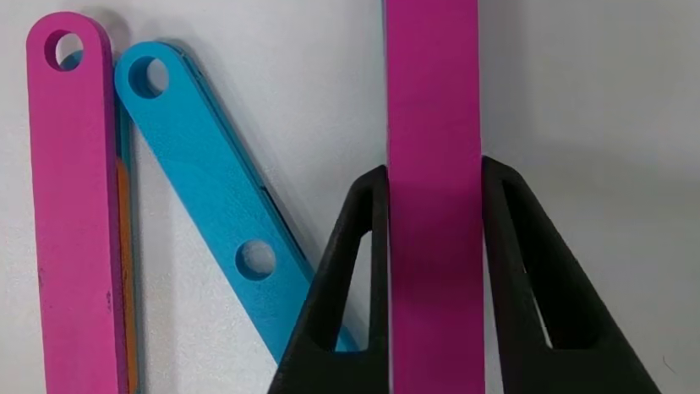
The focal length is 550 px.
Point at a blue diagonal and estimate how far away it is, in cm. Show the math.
Location: (218, 208)
Endpoints: (189, 214), (259, 172)
Size in the image = sqrt((259 - 189)^2 + (214 - 172)^2) = 82 px
Real size: about 1.9 cm
Distance = focal length * real size / size in the image = 550 * 1.9 / 82 = 12.7 cm
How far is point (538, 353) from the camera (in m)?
0.082
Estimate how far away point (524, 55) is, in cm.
13.1
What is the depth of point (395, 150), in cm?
11.9
